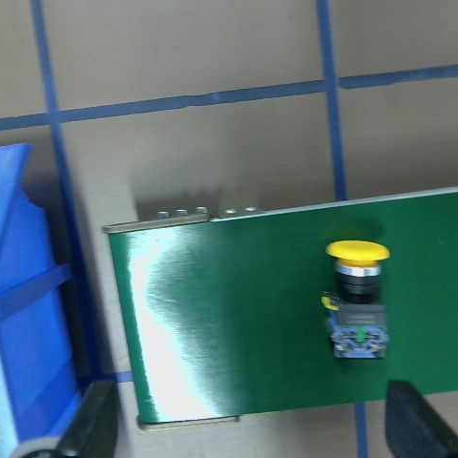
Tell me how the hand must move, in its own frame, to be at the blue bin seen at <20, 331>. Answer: 148 millimeters to the left, 26 millimeters down, 134 millimeters forward
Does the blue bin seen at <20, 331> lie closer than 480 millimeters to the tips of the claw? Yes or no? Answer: Yes
